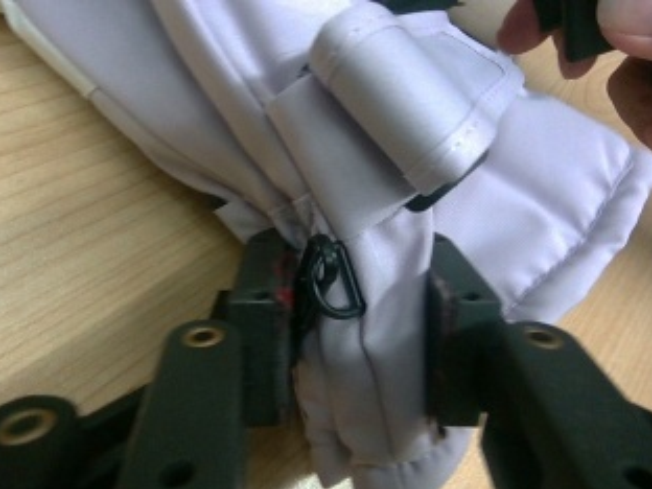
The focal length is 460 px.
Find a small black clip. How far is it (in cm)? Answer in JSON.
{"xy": [331, 281], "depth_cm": 8.7}
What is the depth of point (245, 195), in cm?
9.8
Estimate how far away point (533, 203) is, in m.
0.175
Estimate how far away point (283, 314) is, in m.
0.077
